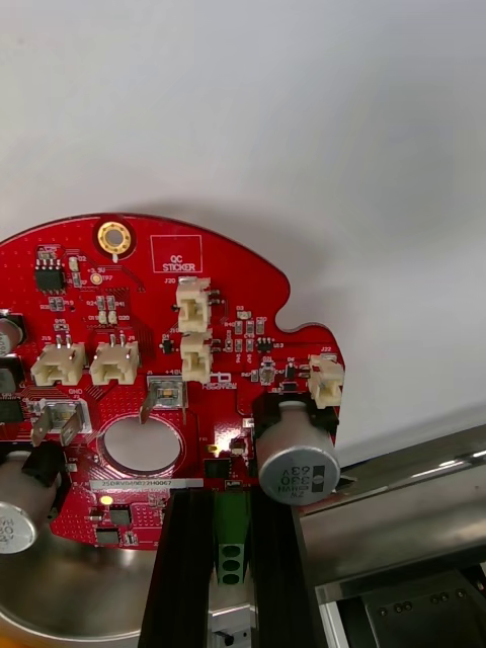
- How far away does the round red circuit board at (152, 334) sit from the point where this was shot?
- Along the camera's viewing axis, the round red circuit board at (152, 334) is 8.6 cm out.
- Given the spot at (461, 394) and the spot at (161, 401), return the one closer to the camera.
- For the spot at (461, 394) versus the spot at (161, 401), closer to the camera is the spot at (161, 401).
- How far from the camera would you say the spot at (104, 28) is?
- Along the camera's viewing axis, the spot at (104, 28) is 7.4 cm out.
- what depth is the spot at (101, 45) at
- From where the picture was taken, the spot at (101, 45) is about 7.5 cm away.
